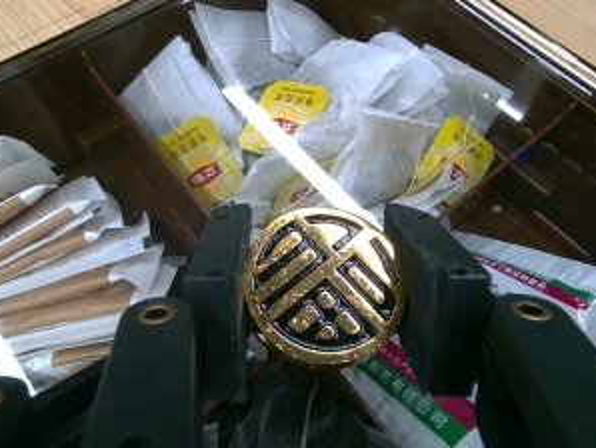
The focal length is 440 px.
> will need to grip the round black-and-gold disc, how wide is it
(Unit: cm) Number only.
3.0
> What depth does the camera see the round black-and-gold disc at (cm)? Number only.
8.1
